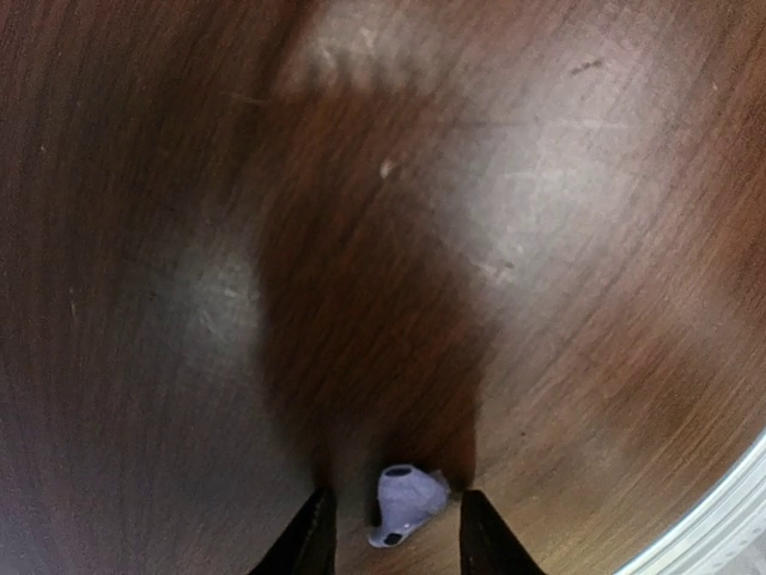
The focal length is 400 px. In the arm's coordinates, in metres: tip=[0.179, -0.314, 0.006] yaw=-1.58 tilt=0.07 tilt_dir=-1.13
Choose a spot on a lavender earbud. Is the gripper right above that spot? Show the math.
Lavender earbud: at (406, 504)
Where the gripper would land: (397, 508)
Error right in the picture ≈ 0.002 m
Error up in the picture ≈ 0.007 m
Picture right, in the arm's axes = (cos(yaw), sin(yaw)) = (cos(-1.58), sin(-1.58)) = (-0.009, -1.000)
Picture up, in the arm's axes = (-sin(yaw), cos(yaw)) = (1.000, -0.009)
Move = error right × picture right + error up × picture up = 0.002 × (-0.009, -1.000) + 0.007 × (1.000, -0.009) = (0.007, -0.002) m
Goal = tip + move = (0.179, -0.314) + (0.007, -0.002) = (0.186, -0.316) m
Distance to move = √(0.007² + (-0.002)²) = 0.007 m
Lined up (within 0.02 m)? 0.007 < 0.02, so yes
